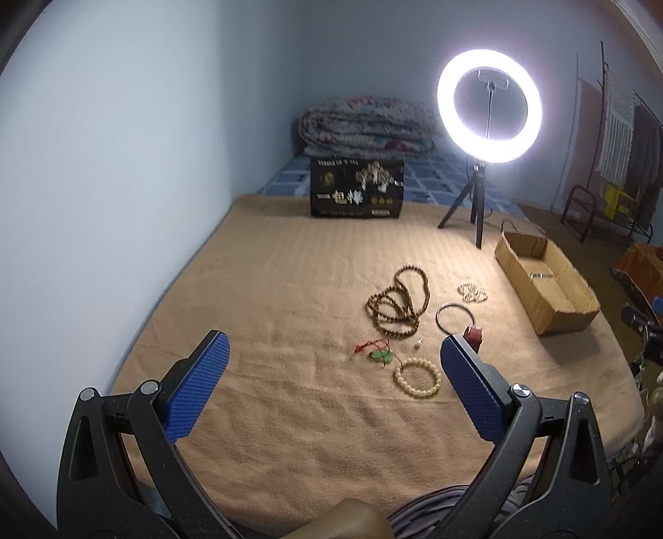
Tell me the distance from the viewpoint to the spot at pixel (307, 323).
373 millimetres.
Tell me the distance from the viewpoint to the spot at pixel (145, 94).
279 millimetres.
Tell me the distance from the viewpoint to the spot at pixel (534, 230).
643 millimetres.
